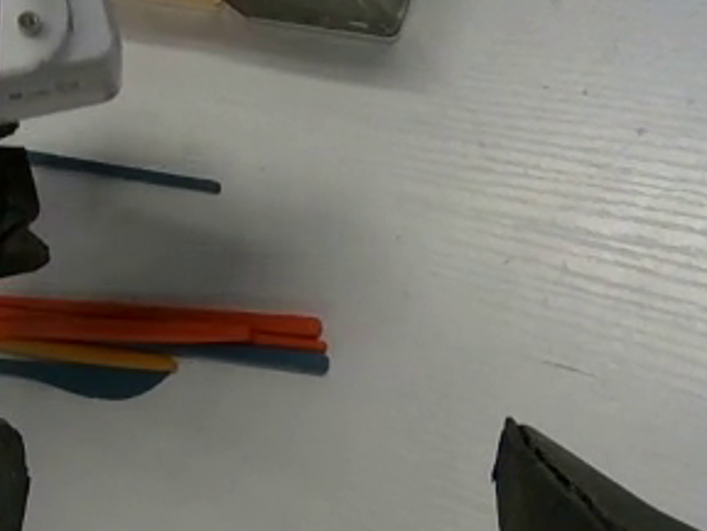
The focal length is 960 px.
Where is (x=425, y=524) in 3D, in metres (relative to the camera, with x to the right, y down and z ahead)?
(0.024, 0.087, 0.320)

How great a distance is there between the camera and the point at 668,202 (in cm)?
31.2

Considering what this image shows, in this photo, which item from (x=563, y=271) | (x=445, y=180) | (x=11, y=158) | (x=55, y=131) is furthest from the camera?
(x=55, y=131)

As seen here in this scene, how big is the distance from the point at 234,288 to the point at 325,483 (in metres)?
0.08

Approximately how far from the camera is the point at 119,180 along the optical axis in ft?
1.32

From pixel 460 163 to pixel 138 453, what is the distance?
16.5cm

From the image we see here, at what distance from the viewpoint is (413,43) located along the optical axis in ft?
1.19

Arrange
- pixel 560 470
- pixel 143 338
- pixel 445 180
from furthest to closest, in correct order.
pixel 143 338 > pixel 445 180 > pixel 560 470

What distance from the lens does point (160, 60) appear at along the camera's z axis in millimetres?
407

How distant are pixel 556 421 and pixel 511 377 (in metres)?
0.02

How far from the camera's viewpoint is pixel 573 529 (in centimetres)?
10.8

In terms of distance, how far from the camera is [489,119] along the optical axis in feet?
1.12

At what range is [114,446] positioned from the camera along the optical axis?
0.38 metres

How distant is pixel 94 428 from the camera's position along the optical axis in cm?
38.1

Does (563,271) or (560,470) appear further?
(563,271)

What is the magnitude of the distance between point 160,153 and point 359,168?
9.1 centimetres

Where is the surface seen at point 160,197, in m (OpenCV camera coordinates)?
(-0.079, -0.027, 0.392)

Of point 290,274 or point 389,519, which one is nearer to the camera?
point 389,519

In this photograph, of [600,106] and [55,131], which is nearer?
[600,106]

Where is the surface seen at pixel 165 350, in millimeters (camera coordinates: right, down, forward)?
(-74, 33, 374)

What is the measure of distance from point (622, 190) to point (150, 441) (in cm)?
19.6

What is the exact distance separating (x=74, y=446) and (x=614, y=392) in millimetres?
213

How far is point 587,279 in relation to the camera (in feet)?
1.04
